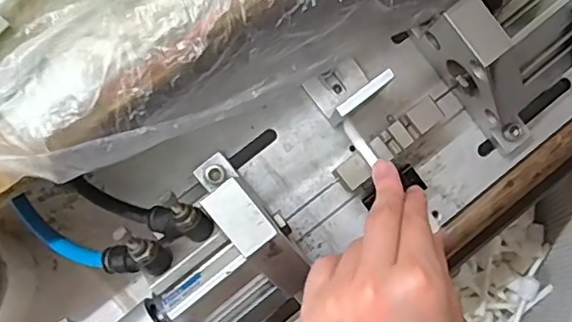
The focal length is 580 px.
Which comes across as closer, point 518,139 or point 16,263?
point 518,139

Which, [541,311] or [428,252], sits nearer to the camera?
[428,252]

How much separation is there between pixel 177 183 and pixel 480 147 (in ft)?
0.62

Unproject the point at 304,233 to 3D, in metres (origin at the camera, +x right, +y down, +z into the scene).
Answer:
(0.012, 0.045, 0.356)

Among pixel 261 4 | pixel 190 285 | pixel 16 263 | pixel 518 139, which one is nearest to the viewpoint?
pixel 261 4

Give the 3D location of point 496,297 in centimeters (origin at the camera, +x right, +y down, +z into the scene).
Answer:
(22.0, 14.3, 57.9)

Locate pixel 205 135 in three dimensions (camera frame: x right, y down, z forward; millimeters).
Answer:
(-47, -15, 355)

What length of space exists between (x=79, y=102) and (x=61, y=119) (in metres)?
0.01

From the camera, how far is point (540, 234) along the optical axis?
0.60 meters

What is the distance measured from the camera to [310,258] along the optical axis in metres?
0.35

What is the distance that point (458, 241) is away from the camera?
361 mm

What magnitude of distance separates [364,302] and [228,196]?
0.286 ft

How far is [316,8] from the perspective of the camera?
0.26 m

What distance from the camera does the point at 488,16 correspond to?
291 millimetres

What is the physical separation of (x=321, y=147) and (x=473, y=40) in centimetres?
11.4

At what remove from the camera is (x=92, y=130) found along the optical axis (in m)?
0.26

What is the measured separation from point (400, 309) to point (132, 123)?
13.9cm

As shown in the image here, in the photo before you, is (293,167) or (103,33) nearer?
(103,33)

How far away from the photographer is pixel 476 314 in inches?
22.41

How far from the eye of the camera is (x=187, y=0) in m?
0.25

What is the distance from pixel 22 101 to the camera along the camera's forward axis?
25.5 centimetres

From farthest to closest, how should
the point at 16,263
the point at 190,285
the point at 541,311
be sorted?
the point at 541,311 → the point at 16,263 → the point at 190,285

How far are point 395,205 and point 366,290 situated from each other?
6.0 cm
